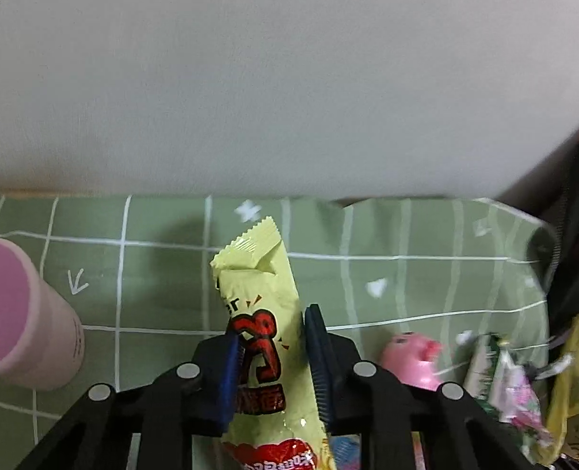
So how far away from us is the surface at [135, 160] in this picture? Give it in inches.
Roughly 5.1 inches
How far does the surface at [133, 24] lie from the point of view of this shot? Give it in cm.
Roughly 7.5 centimeters
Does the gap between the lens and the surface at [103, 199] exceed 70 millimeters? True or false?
True
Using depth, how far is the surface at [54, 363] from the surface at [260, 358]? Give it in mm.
Roughly 83 millimeters
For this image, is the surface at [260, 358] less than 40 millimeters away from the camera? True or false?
False
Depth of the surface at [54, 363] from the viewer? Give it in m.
Roughly 0.077 meters
